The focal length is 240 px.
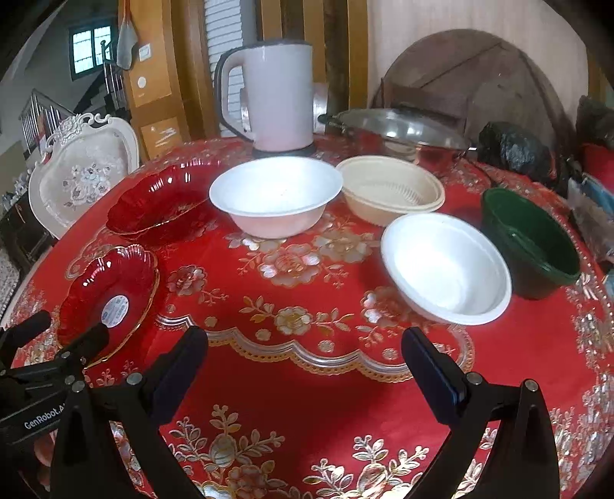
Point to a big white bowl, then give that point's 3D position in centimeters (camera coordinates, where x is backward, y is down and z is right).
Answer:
(274,196), at (-32.0, -9.0, -4.2)

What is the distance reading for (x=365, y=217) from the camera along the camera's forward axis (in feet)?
0.89

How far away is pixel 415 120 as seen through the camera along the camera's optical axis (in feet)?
1.35

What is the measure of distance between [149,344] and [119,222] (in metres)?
0.21

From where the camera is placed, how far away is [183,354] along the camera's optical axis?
0.261 ft

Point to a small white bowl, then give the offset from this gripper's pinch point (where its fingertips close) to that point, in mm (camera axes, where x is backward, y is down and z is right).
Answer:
[445,268], offset (-90, -28, 148)

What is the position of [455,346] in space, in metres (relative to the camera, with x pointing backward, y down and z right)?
(-0.165, 0.073, 0.131)

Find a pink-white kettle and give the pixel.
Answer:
(280, 99)

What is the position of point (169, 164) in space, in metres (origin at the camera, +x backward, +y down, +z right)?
(-0.501, -0.250, -0.349)

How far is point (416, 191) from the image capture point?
30.7 centimetres

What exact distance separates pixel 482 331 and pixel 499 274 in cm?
5.6

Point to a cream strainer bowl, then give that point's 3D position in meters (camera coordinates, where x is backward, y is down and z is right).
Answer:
(390, 196), at (-0.322, -0.094, 0.126)

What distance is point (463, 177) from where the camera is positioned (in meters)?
0.39

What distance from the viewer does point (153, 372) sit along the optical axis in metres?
0.07

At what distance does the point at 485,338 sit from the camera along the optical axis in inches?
6.49

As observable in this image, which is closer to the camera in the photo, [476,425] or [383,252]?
[476,425]

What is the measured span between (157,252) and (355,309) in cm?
24.4

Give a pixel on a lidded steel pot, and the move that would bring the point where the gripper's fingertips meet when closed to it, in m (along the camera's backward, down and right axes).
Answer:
(399, 130), offset (-0.305, -0.325, 0.208)

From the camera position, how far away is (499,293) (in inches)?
6.04

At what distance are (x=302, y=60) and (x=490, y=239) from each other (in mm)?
403

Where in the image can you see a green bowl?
(529,242)

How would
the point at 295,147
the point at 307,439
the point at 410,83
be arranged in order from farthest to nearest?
the point at 410,83 → the point at 295,147 → the point at 307,439

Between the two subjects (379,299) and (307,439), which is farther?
(379,299)
